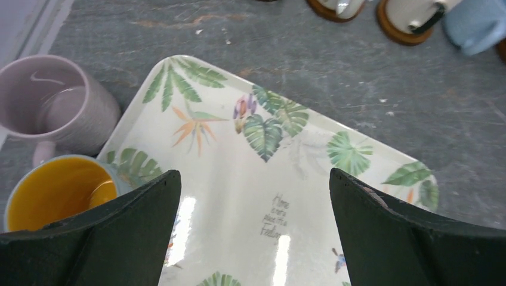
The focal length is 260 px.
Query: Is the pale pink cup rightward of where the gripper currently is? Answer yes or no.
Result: no
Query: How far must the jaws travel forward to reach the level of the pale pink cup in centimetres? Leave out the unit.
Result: 15.9
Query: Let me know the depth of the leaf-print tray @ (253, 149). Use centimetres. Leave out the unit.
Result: 35.6
